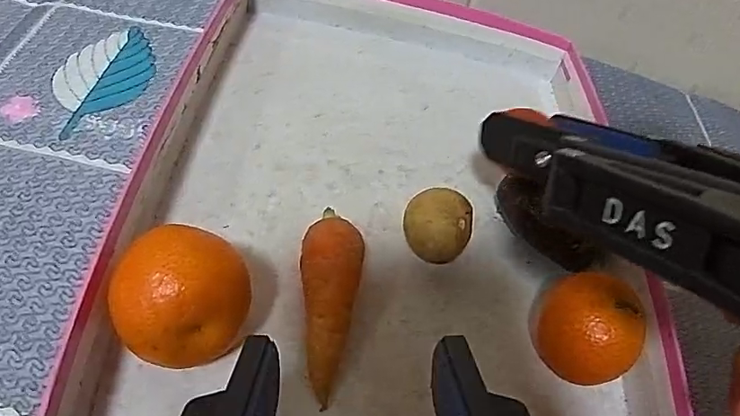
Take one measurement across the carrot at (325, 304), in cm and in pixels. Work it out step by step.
Real size ≈ 5.9 cm
Edge pixels: (312, 396), (338, 214)
Size in the image = sqrt((338 - 312)^2 + (396 - 214)^2) = 184 px
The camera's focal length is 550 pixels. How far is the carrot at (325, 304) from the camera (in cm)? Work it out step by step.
Distance = focal length * real size / size in the image = 550 * 5.9 / 184 = 17.6 cm
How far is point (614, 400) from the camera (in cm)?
17.8
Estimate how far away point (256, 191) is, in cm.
20.7
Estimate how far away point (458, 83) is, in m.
0.281
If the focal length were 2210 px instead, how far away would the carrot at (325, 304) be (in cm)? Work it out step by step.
Distance = focal length * real size / size in the image = 2210 * 5.9 / 184 = 70.9 cm
